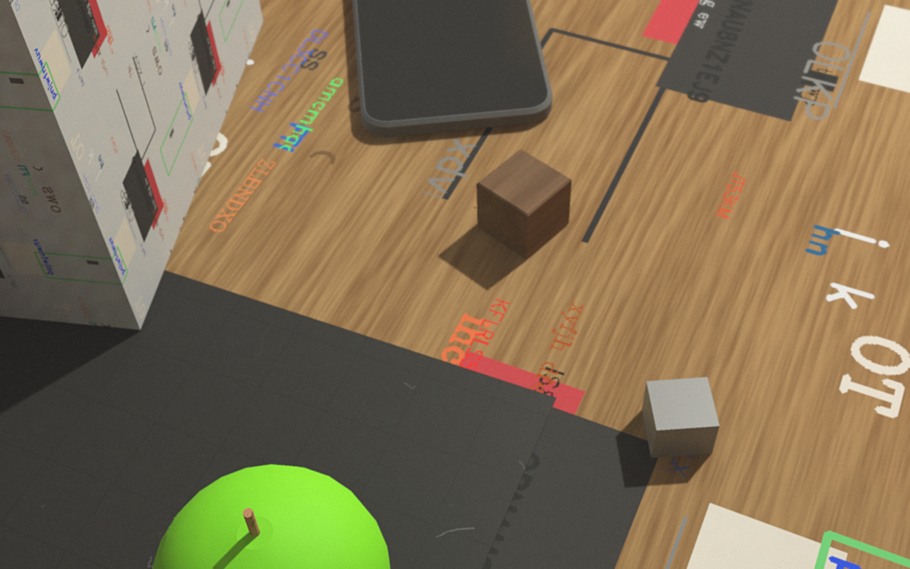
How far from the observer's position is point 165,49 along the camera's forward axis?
39.4 cm

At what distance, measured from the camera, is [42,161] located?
0.33 m

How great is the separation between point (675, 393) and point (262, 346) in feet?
0.45

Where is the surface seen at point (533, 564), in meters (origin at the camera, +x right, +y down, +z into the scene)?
(0.023, 0.082, 0.335)

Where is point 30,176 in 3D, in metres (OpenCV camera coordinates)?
(-0.126, -0.032, 0.340)

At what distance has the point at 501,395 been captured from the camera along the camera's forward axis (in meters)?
0.37

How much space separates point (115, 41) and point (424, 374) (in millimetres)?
144

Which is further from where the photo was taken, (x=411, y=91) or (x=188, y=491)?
(x=411, y=91)

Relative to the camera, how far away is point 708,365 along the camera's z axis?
37.9 cm

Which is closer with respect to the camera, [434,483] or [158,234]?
[434,483]

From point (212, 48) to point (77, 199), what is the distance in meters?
0.12

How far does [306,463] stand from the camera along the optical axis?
1.178 feet

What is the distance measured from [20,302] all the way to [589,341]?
0.20 m

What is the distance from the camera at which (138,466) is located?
0.36 metres

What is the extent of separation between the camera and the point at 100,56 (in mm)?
344

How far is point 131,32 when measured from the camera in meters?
0.36

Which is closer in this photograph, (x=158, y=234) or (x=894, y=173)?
(x=158, y=234)
